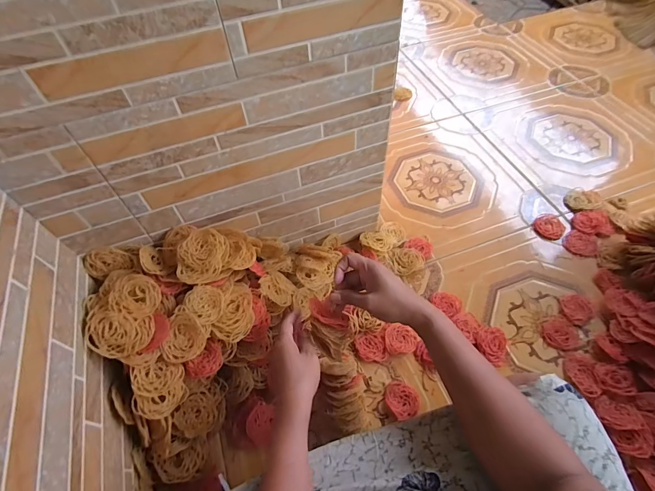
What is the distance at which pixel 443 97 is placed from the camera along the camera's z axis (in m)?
1.059

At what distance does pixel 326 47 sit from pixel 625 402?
67.5cm

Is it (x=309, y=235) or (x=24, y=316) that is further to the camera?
(x=309, y=235)

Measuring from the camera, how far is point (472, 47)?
1.218 m

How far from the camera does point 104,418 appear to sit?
0.457m

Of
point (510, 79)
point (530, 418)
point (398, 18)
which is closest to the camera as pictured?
point (530, 418)

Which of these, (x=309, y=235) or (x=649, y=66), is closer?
(x=309, y=235)

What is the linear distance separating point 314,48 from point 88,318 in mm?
454

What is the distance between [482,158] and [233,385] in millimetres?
779

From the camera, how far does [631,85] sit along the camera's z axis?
1057 mm

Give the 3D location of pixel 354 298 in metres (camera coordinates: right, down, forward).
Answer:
(0.036, 0.071, 0.474)

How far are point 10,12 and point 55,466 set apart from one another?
41.8cm

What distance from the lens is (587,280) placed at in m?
0.686

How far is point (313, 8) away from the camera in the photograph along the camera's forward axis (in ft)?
1.259

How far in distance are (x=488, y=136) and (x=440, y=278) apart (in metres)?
0.486

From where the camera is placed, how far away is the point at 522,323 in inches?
25.44

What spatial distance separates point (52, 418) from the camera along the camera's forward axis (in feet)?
1.208

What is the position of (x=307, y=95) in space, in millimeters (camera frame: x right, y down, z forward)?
(-26, -194, 459)

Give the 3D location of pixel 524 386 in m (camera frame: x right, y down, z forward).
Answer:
(0.248, 0.178, 0.449)

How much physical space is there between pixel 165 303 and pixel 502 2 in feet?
6.382

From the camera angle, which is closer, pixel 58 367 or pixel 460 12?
pixel 58 367

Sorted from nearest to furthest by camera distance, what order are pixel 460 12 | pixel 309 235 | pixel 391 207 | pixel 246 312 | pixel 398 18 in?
pixel 398 18, pixel 246 312, pixel 309 235, pixel 391 207, pixel 460 12

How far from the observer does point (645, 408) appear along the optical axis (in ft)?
1.772
